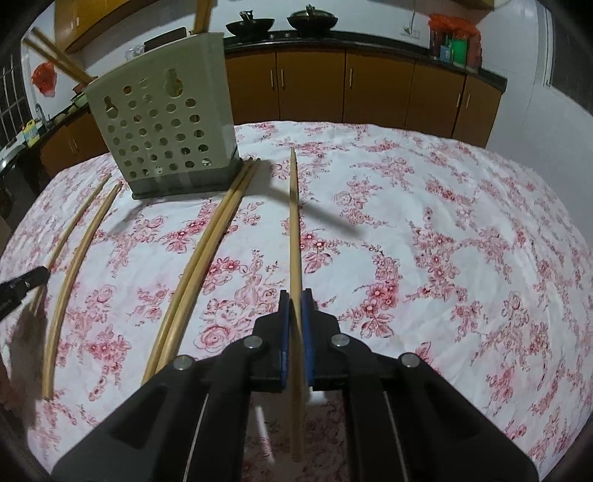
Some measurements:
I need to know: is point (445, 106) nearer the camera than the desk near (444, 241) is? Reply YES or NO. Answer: NO
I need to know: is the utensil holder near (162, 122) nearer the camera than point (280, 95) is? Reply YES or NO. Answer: YES
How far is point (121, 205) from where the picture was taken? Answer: about 20.2 cm
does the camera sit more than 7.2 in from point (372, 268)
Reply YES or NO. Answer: NO
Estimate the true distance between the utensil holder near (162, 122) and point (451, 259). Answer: about 25.4 cm
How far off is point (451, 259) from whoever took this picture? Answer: about 14.5 cm
